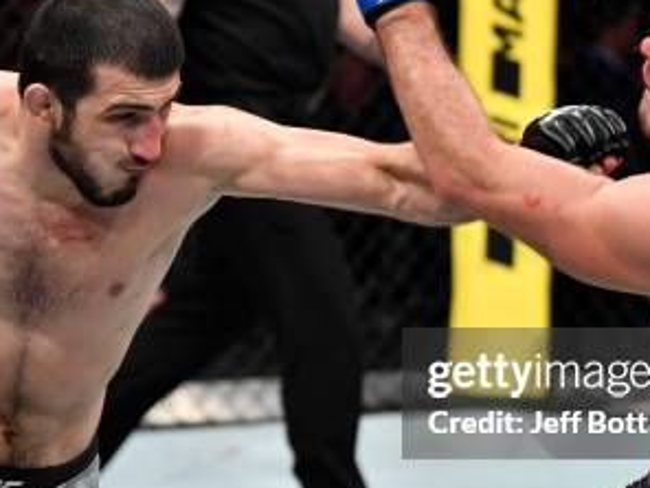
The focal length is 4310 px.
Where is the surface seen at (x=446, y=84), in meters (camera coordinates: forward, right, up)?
(5.02, 0.14, 0.19)

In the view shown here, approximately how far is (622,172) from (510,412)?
1066mm

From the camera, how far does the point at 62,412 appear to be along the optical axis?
5.71 m

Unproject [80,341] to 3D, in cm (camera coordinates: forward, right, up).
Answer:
(563, -32, -13)

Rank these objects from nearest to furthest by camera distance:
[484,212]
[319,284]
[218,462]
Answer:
1. [484,212]
2. [319,284]
3. [218,462]

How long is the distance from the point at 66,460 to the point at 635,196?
1226 millimetres

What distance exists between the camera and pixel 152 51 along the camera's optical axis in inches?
205

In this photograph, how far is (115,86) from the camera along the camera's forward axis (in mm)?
5185

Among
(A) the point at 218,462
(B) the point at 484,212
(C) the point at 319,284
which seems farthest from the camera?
(A) the point at 218,462

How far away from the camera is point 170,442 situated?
33.1ft

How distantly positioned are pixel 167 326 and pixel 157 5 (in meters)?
2.77

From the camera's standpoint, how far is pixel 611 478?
30.7 ft

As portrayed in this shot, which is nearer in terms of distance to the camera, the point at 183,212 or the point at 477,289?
the point at 183,212

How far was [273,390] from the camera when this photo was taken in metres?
10.8

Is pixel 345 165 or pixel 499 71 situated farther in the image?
pixel 499 71

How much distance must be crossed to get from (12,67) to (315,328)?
3271 millimetres

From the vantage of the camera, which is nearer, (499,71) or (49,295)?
(49,295)

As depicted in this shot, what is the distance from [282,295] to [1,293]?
2353 mm

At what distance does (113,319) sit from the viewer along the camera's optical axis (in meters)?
5.67

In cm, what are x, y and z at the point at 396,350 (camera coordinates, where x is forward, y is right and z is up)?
(1107, 18, -27)

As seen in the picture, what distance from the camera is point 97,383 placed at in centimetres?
575

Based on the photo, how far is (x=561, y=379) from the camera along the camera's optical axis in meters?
10.3

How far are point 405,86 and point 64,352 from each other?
806 millimetres
